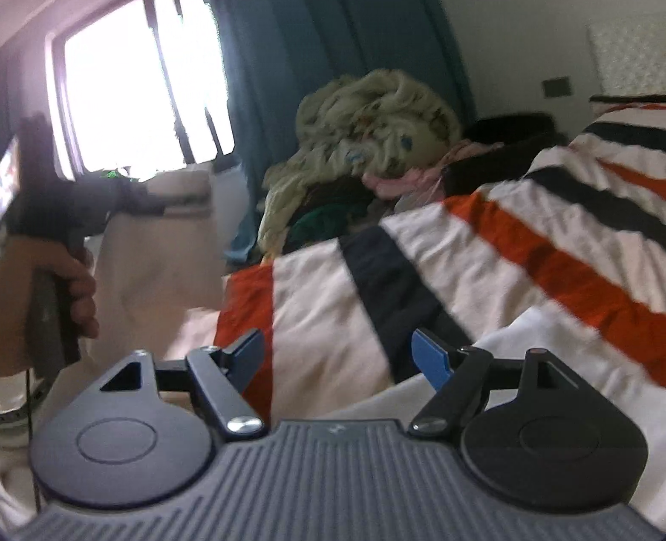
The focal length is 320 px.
Between the spot at (234, 228) and the spot at (454, 307), the one more in the foreground is the spot at (454, 307).
Along the camera's viewing axis, the spot at (355, 311) is 0.38 metres out.
From the camera's viewpoint, the closer of the spot at (85, 228) and the spot at (233, 234) is the spot at (85, 228).
The depth at the spot at (461, 28) is 1.34 metres.
The estimated depth of the spot at (445, 47) from the camera is 1.47 metres.
A straight line from the spot at (454, 307) to the spot at (355, 311) would be 0.12 metres long.
The segment joining the spot at (461, 28) and the spot at (445, 47) has a length of 0.17 metres.
